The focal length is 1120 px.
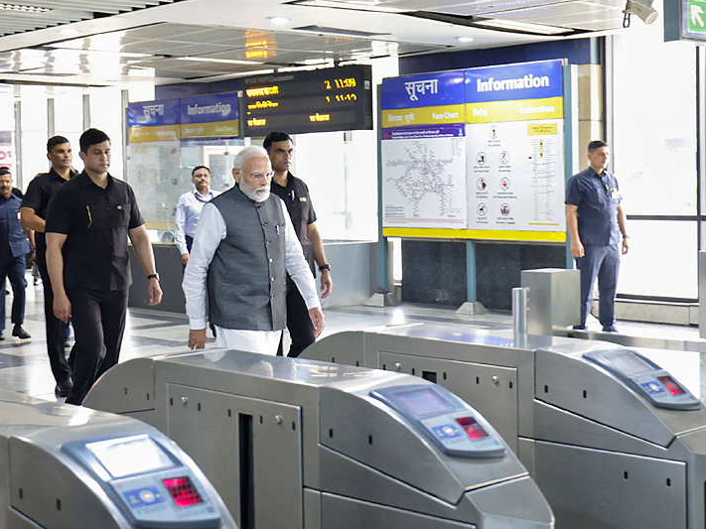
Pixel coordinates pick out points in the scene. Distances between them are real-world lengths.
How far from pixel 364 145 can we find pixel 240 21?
4.52 metres

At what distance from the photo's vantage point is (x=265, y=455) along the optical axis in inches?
110

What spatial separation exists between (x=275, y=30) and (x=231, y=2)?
1480 mm

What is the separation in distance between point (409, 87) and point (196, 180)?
2713 mm

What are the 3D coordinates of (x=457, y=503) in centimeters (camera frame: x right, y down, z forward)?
(22, 50, 235)

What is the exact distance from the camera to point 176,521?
6.09 feet

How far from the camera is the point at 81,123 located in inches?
686

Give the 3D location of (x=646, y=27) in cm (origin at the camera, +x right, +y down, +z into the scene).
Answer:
(272, -220, 1033)

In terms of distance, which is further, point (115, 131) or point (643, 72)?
point (115, 131)

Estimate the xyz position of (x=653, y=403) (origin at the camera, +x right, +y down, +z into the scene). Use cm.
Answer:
(75, 35, 281)

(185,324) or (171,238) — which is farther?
(171,238)

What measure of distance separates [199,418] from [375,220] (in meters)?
10.2

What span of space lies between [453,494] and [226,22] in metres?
7.36

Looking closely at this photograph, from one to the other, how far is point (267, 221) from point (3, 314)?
5631 mm

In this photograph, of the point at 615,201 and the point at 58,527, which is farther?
the point at 615,201

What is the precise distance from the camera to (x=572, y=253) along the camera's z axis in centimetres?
926

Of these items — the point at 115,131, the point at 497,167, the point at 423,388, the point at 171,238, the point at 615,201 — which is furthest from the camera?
the point at 115,131

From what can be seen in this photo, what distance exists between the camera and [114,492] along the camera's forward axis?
1.85 metres

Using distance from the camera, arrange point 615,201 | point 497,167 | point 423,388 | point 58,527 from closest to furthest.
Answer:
point 58,527 < point 423,388 < point 615,201 < point 497,167

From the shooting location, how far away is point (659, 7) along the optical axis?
872cm

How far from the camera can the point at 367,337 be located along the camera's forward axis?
342 centimetres

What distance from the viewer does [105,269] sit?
18.8 ft

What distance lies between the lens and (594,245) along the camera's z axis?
361 inches
